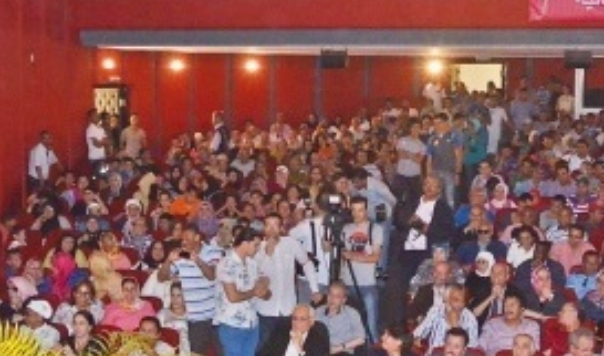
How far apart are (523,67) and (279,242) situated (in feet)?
37.1

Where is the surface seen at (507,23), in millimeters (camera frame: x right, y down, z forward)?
(2252, -1693, 13138)

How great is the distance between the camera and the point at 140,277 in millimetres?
9458

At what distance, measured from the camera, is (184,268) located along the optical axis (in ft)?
27.9

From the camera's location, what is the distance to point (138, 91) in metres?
16.2

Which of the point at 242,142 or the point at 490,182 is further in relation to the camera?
the point at 242,142

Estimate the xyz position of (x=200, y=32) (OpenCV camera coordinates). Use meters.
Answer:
(-1.17, -1.69, 14.13)

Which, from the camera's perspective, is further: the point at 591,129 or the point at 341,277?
the point at 591,129

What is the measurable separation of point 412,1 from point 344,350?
656cm

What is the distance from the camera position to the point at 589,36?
12711mm

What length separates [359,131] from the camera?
50.1 ft

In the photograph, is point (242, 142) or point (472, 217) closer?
point (472, 217)

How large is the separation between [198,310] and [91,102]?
6.75 meters

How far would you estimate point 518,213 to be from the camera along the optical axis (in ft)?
32.5

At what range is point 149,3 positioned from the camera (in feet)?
46.7

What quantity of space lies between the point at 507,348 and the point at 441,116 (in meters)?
6.03

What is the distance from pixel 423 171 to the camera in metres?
12.3

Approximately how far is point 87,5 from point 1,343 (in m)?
9.16

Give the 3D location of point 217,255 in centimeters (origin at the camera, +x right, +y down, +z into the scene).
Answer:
(-61, 57, 881)

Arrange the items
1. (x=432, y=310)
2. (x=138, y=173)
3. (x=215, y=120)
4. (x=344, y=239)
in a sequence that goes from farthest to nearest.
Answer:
(x=215, y=120) → (x=138, y=173) → (x=344, y=239) → (x=432, y=310)

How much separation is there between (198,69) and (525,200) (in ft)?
25.6

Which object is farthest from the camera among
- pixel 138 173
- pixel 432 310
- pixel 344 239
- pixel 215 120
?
pixel 215 120

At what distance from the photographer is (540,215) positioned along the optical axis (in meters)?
10.1
